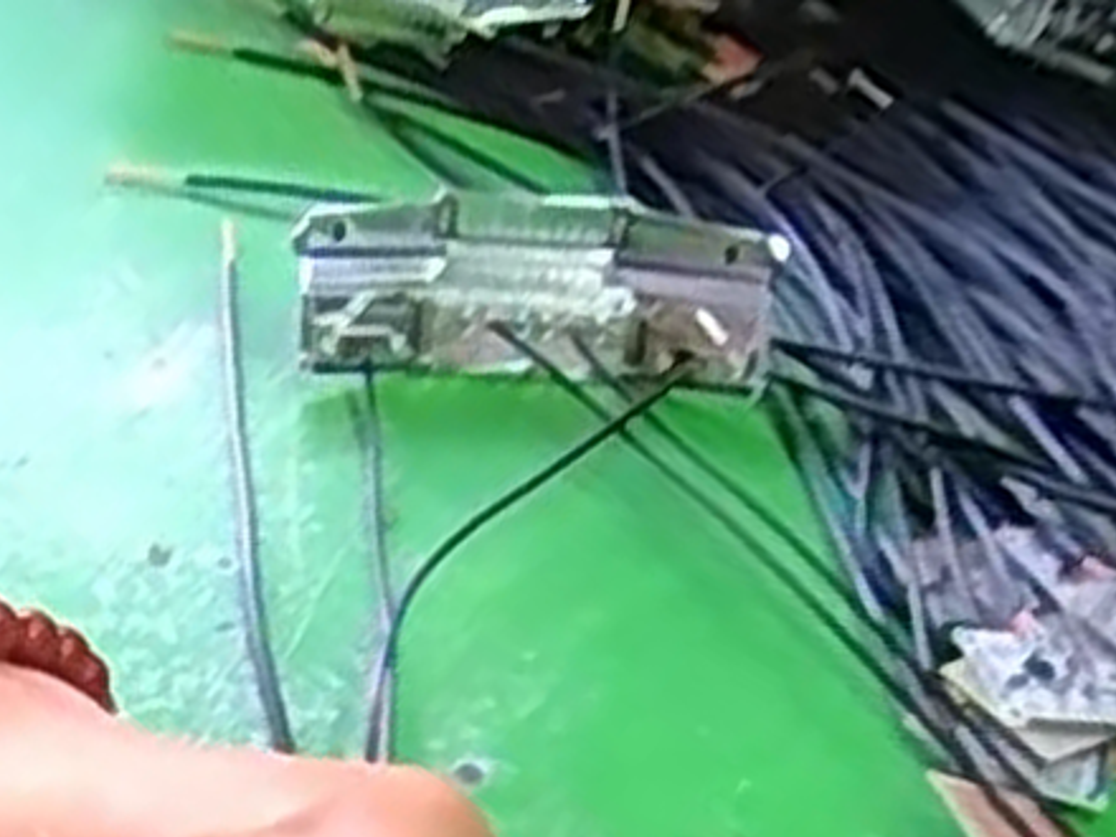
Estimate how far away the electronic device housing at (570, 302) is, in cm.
42.4
